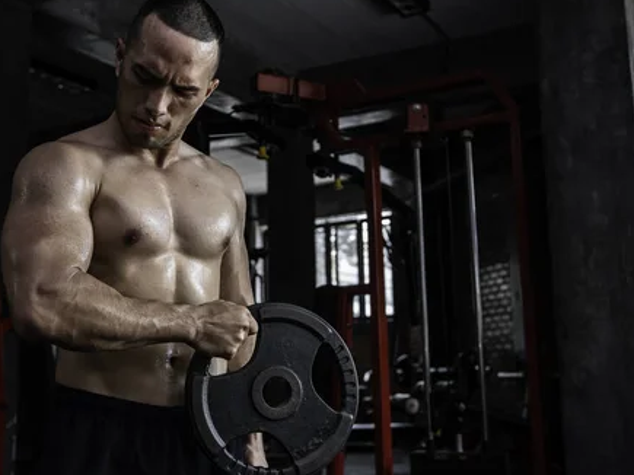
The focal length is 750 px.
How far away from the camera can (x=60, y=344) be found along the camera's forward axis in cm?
100

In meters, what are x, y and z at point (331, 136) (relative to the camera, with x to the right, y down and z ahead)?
(0.05, -0.37, 2.75)

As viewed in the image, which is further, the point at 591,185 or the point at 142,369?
the point at 591,185

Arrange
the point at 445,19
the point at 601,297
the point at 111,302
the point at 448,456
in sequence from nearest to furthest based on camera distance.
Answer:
the point at 111,302
the point at 601,297
the point at 448,456
the point at 445,19

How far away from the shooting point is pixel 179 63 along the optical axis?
3.81ft

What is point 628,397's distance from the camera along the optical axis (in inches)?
80.7

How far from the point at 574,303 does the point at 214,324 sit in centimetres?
142

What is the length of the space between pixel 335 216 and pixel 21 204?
7.65m

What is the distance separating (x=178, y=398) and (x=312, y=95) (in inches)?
66.6

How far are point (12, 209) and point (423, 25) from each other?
154 inches

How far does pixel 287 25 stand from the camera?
456cm

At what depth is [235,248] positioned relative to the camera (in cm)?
141

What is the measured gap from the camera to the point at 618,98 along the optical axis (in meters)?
2.14

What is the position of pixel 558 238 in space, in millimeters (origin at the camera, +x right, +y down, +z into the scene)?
(710, 2, 2203)

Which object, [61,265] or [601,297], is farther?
[601,297]

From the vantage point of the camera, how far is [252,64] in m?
4.76

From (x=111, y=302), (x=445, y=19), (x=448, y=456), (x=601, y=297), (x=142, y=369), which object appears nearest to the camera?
(x=111, y=302)

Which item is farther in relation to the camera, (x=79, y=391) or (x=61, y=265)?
(x=79, y=391)

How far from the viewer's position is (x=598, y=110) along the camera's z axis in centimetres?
217

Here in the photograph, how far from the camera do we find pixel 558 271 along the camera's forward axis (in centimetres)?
220

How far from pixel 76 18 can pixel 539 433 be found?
2.94 m

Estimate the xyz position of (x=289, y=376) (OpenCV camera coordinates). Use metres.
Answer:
(-0.04, 0.21, 1.12)

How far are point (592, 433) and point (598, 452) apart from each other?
0.05 metres
